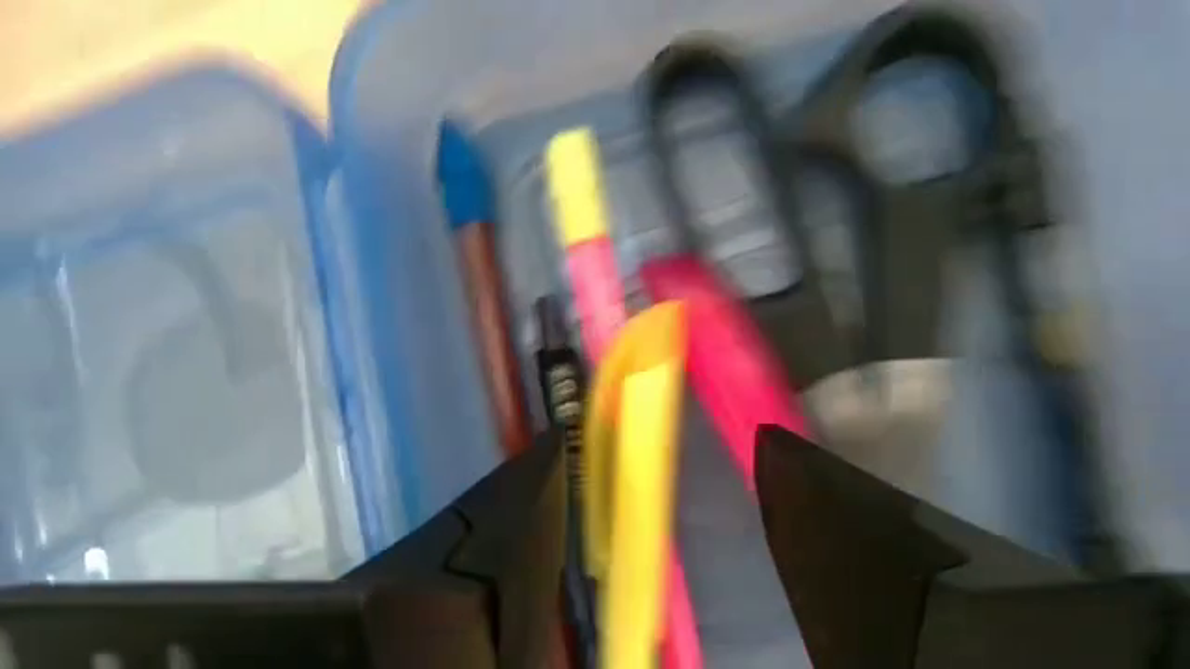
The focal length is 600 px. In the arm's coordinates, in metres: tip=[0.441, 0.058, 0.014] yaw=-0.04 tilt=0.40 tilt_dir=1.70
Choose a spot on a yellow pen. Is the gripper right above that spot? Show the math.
Yellow pen: pixel (631, 467)
Going straight down, the gripper lands at: (655, 446)
Offset right in the picture ≈ -0.004 m
Offset up in the picture ≈ -0.002 m
Picture right, in the arm's axes = (cos(yaw), sin(yaw)) = (cos(-0.04), sin(-0.04)) = (0.999, -0.040)
Picture up, in the arm's axes = (-sin(yaw), cos(yaw)) = (0.040, 0.999)
Move = offset right × picture right + offset up × picture up = -0.004 × (0.999, -0.040) + (-0.002) × (0.040, 0.999) = (-0.004, -0.002) m
Goal = tip + move = (0.441, 0.058) + (-0.004, -0.002) = (0.437, 0.056) m
Distance to move = √((-0.004)² + (-0.002)²) = 0.004 m
Lined up (within 0.02 m)? 0.004 < 0.02, so yes
